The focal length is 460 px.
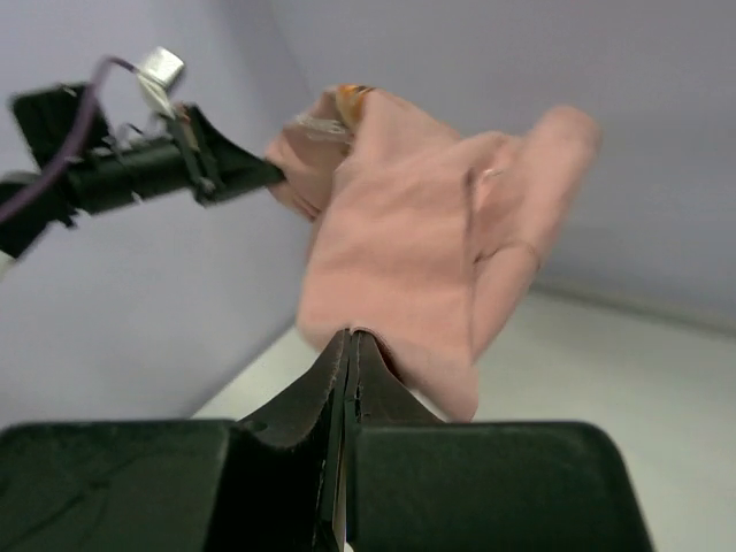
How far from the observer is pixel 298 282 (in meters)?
1.042

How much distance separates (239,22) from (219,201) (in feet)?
1.710

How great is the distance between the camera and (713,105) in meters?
0.462

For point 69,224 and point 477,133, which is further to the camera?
point 477,133

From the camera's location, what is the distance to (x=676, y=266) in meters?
0.614

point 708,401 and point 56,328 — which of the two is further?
point 56,328

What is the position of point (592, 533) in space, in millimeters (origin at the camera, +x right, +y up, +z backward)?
(14, -16, -29)

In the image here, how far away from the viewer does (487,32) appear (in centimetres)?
57.5

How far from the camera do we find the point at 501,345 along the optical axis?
708 millimetres

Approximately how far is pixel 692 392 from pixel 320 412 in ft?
1.988

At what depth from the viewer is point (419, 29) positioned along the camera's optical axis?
0.643m

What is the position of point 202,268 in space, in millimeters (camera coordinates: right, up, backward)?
(-331, 21, -898)

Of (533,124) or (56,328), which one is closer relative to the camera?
(533,124)

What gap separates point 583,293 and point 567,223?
0.388 ft

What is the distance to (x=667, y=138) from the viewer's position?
20.16 inches

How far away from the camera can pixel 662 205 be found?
568 millimetres

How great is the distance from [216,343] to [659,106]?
848mm

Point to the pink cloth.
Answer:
[403, 254]
